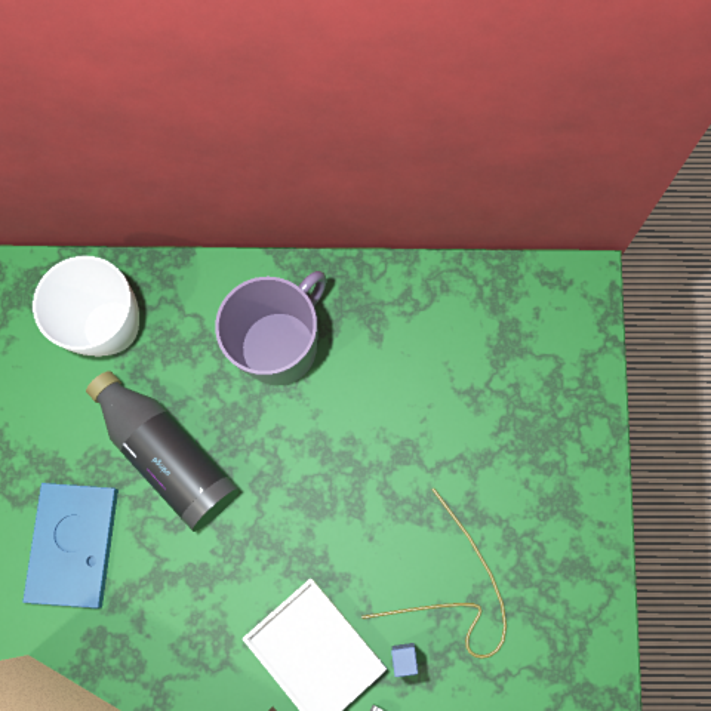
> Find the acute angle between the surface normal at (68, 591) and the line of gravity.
About 0 degrees.
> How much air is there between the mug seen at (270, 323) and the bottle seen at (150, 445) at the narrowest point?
About 0.077m.
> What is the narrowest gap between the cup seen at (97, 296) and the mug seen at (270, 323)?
About 0.079m.
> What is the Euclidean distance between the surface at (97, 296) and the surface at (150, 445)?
About 0.171m.
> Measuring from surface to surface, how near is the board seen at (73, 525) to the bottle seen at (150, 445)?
About 0.030m.
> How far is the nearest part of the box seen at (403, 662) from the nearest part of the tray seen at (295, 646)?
About 0.008m.
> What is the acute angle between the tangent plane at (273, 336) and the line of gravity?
About 90 degrees.
